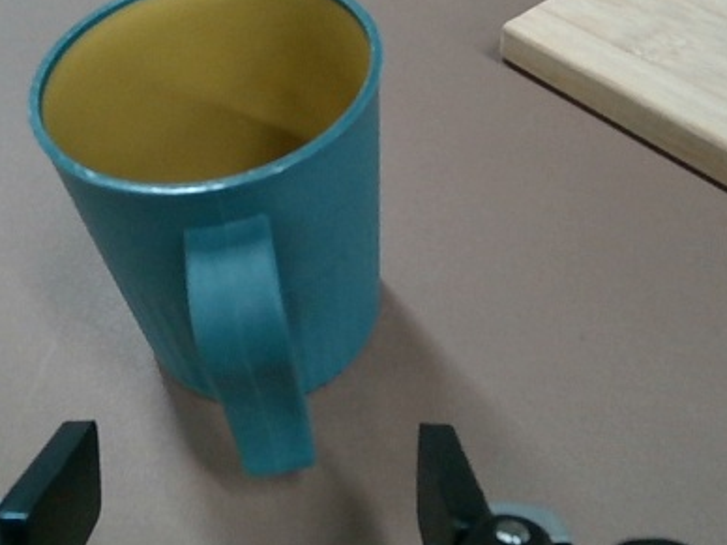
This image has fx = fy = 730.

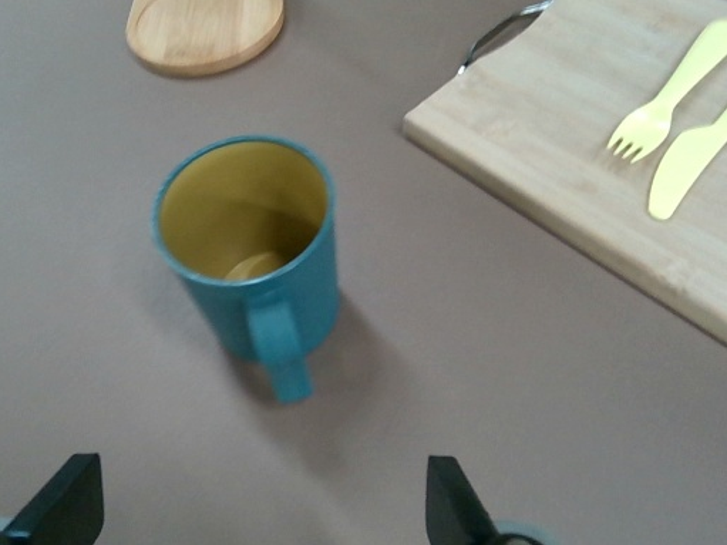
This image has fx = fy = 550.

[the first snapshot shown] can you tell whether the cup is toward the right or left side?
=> Left
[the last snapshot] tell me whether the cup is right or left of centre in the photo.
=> Left
